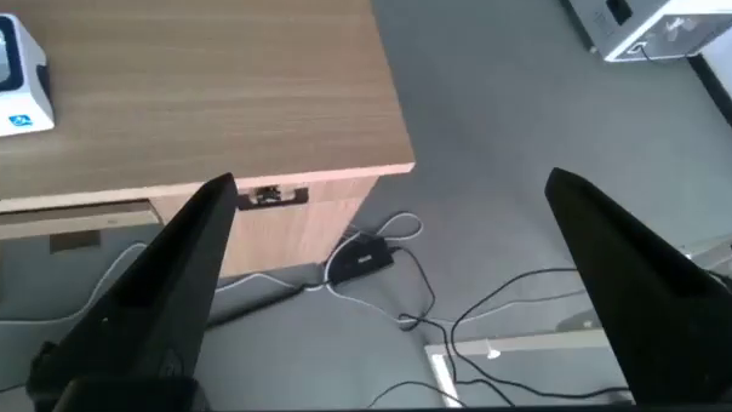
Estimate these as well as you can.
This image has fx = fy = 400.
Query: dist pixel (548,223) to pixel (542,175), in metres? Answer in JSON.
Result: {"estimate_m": 0.204}
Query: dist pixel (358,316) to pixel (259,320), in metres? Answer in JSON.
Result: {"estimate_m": 0.290}
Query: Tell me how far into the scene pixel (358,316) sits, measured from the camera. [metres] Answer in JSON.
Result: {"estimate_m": 1.191}
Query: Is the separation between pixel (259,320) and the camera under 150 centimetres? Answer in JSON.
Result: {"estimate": true}
